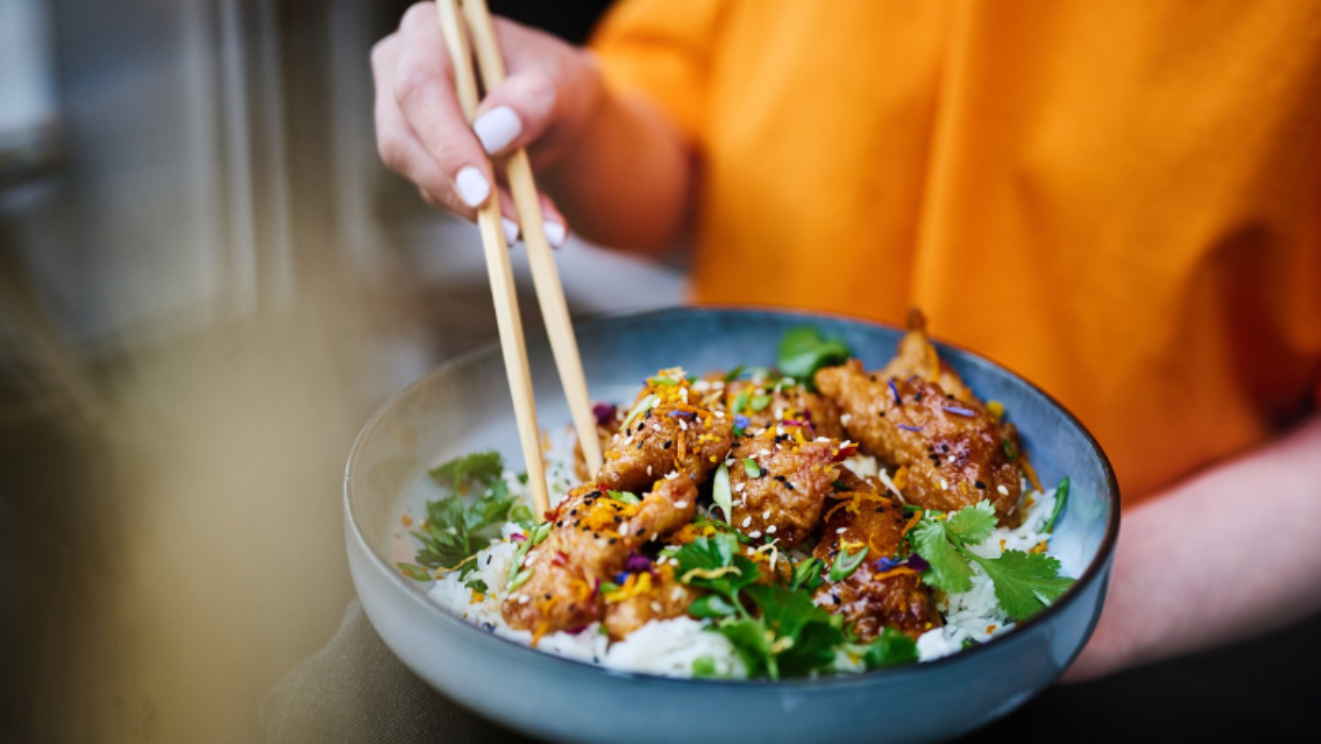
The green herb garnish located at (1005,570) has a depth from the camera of 31.8 cm.
